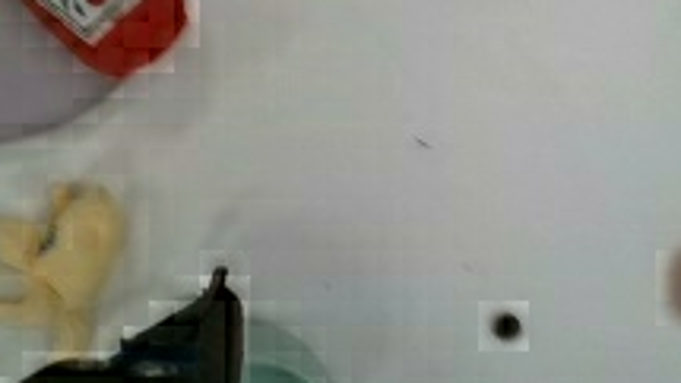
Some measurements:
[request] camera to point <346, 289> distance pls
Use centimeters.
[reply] It's about 57cm away.
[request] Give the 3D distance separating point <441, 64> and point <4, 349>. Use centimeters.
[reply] About 31cm.
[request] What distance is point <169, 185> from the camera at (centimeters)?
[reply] 57cm, roughly.
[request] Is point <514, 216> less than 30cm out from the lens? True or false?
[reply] false
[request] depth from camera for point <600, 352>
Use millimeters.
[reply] Roughly 582mm.
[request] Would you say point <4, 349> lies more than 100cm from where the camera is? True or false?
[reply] false
